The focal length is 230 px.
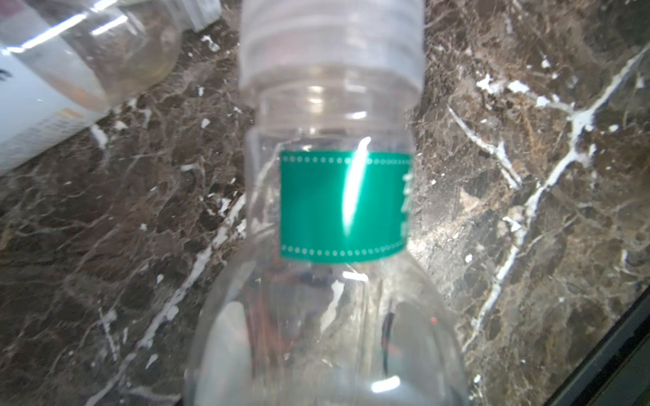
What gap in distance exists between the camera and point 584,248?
160mm

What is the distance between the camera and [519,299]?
0.154 metres

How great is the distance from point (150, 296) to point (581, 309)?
0.284m

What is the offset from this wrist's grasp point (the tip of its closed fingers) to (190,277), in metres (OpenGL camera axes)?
(-0.079, 0.003, -0.048)

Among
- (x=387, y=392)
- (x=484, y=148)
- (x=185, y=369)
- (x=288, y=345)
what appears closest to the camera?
(x=387, y=392)

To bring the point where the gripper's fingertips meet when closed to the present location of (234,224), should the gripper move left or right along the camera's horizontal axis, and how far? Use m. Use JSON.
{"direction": "left", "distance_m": 0.053}

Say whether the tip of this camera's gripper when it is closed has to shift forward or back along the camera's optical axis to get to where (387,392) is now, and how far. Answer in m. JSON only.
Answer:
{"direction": "back", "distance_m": 0.030}

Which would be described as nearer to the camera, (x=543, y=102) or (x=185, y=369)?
(x=185, y=369)

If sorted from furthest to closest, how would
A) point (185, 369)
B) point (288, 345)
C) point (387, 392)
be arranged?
point (185, 369)
point (288, 345)
point (387, 392)

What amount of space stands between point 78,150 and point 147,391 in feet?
0.473

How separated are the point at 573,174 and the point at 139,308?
302 mm

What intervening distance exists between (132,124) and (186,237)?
7.6cm

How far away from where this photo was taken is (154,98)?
148 millimetres

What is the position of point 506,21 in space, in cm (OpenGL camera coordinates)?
(14.0, 12.1, -16.8)

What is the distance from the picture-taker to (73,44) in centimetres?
9.7

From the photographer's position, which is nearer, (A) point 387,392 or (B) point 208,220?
(A) point 387,392

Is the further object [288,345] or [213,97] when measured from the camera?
[213,97]

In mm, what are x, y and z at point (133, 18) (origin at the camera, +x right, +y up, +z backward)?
(-85, 76, -104)

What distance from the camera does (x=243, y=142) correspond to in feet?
0.490

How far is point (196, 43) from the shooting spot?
0.152 m

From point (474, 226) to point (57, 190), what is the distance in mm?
268

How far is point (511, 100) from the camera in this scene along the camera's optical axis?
16.4cm

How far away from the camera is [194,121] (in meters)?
0.148

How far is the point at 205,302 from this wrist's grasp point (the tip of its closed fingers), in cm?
8.4

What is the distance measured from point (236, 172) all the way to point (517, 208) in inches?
7.61

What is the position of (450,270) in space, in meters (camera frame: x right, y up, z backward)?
(0.088, -0.046, -0.153)

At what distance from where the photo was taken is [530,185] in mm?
160
